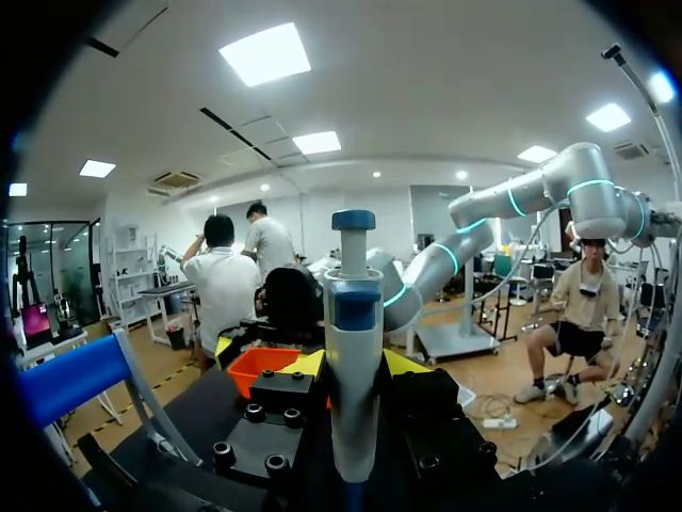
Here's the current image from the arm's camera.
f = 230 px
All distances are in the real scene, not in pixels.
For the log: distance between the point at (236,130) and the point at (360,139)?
Roughly 172 cm.
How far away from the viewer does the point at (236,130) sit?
Maybe 210 cm.
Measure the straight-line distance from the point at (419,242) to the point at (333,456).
They're about 525 cm apart.
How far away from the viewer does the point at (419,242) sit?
Roughly 521 cm from the viewpoint.
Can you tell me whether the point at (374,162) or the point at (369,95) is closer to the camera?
That would be the point at (369,95).
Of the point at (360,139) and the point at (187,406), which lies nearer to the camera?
I'd say the point at (187,406).
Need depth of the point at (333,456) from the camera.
30 cm.
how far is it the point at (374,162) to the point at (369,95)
Estimated: 179 cm.
